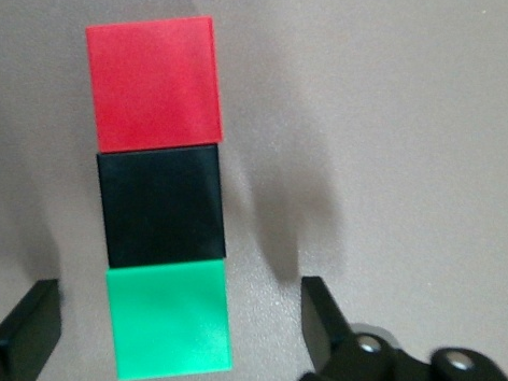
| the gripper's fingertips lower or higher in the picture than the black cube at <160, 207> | lower |
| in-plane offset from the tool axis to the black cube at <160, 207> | left: 0.1 in / up: 1.8 in |
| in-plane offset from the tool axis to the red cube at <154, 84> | left: 0.1 in / up: 3.1 in |
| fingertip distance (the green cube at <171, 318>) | 1.7 in |
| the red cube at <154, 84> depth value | 4.3 in |
